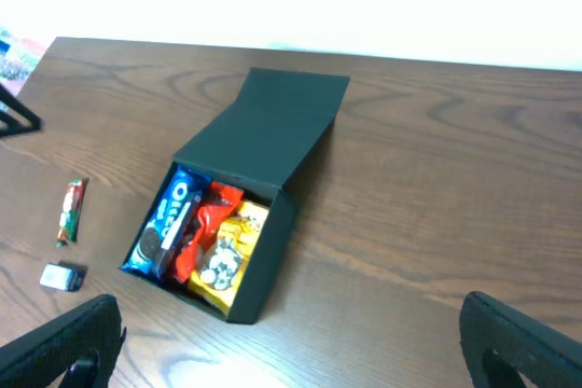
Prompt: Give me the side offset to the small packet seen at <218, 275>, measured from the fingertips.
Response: Left: 3.7 in.

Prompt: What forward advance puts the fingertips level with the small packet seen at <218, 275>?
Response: 12.5 in.

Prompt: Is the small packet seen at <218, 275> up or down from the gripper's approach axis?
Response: Down.

